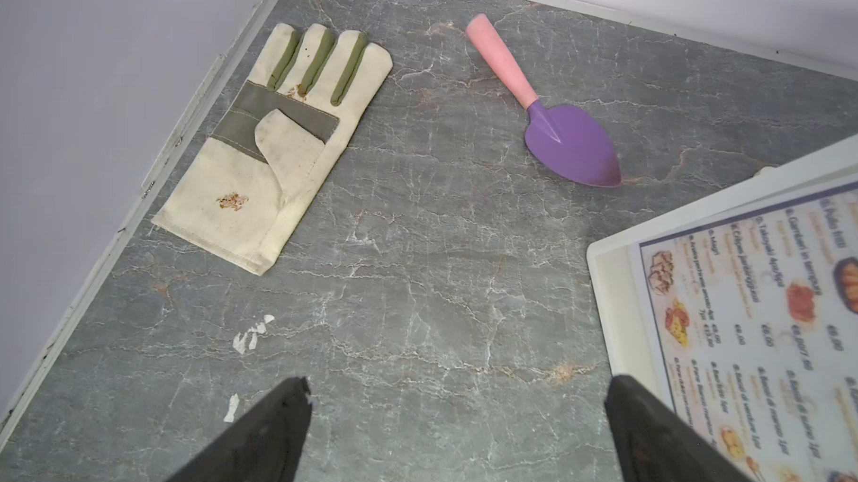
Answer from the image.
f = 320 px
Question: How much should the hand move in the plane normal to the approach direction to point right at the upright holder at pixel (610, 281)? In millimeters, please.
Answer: Go 126 millimeters right and 68 millimeters down.

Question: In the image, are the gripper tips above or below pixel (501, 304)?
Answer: The gripper tips appear below pixel (501, 304) in the image.

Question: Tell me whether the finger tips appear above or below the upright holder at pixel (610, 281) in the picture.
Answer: In the picture, the finger tips are below the upright holder at pixel (610, 281).

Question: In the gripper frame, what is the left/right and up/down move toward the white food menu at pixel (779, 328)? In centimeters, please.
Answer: Shift 14.9 centimeters right and 2.0 centimeters down.

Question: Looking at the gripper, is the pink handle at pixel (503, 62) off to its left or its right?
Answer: Right, that's it.

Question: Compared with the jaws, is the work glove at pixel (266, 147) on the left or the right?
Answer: Left for the work glove at pixel (266, 147).

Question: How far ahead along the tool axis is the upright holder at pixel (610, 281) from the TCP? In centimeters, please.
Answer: 13.9 centimeters more.

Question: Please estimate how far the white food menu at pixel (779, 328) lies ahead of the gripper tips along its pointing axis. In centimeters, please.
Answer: The white food menu at pixel (779, 328): 4.5 centimeters.

